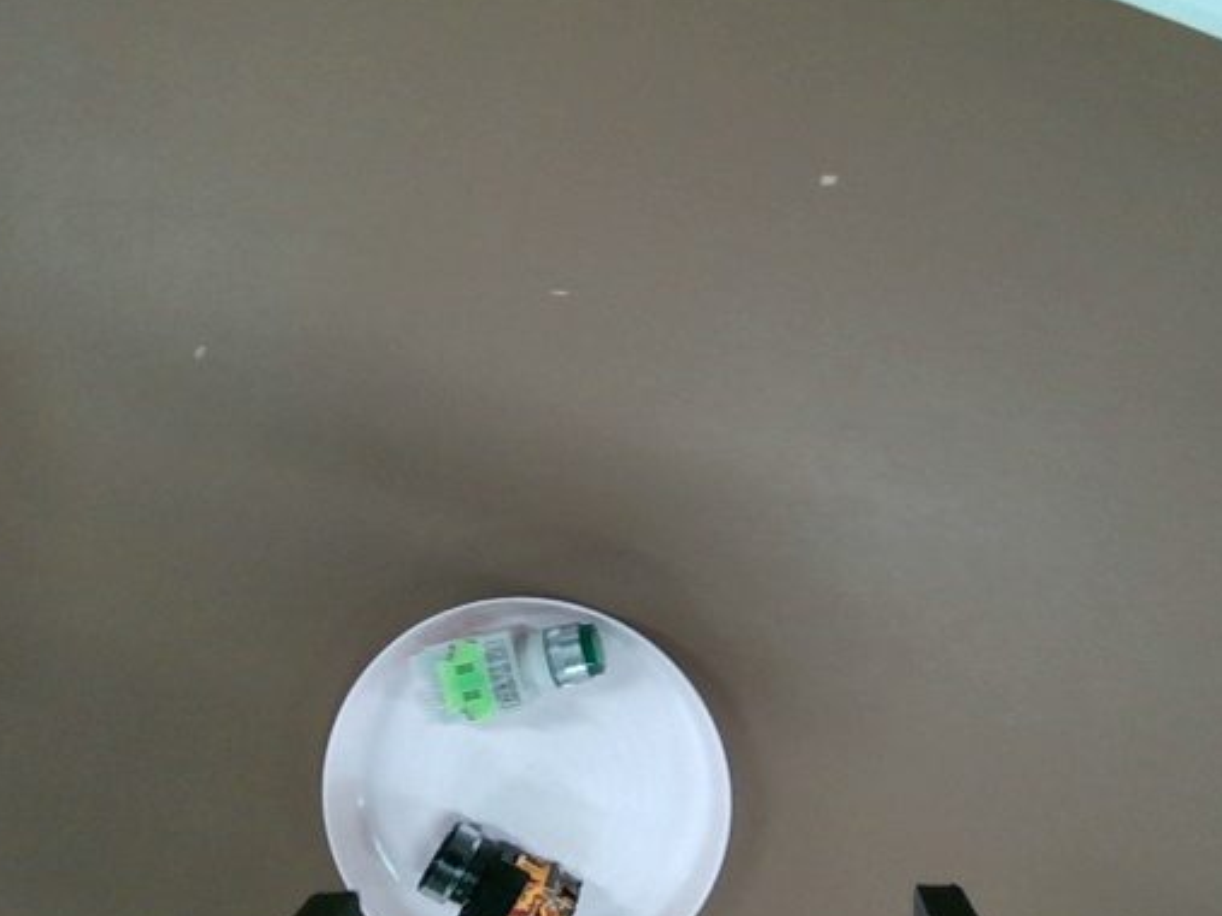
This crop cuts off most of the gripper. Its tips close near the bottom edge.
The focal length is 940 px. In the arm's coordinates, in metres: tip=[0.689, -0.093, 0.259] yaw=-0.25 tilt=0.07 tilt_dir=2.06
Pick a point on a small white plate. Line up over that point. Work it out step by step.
Small white plate: pixel (649, 755)
Where the gripper would land: (699, 658)
Offset right in the image ≈ -0.024 m
Offset up in the image ≈ -0.044 m
Image right, in the arm's axes = (cos(yaw), sin(yaw)) = (cos(-0.25), sin(-0.25)) = (0.969, -0.247)
Image up, in the arm's axes = (-sin(yaw), cos(yaw)) = (0.247, 0.969)
Move = offset right · image right + offset up · image up = -0.024 · (0.969, -0.247) + (-0.044) · (0.247, 0.969) = (-0.034, -0.037) m
Goal = tip + move = (0.689, -0.093) + (-0.034, -0.037) = (0.655, -0.130) m
Distance to move = √((-0.034)² + (-0.037)²) = 0.050 m
Lined up to begin with (within 0.02 m)? 0.050 ≥ 0.02, so no
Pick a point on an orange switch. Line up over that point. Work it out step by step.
Orange switch: pixel (504, 888)
Where the gripper would land: (699, 658)
Offset right in the image ≈ -0.086 m
Offset up in the image ≈ -0.096 m
Image right, in the arm's axes = (cos(yaw), sin(yaw)) = (cos(-0.25), sin(-0.25)) = (0.969, -0.247)
Image up, in the arm's axes = (-sin(yaw), cos(yaw)) = (0.247, 0.969)
Move = offset right · image right + offset up · image up = -0.086 · (0.969, -0.247) + (-0.096) · (0.247, 0.969) = (-0.107, -0.072) m
Goal = tip + move = (0.689, -0.093) + (-0.107, -0.072) = (0.582, -0.165) m
Distance to move = √((-0.107)² + (-0.072)²) = 0.129 m
Lined up to begin with (within 0.02 m)? 0.129 ≥ 0.02, so no
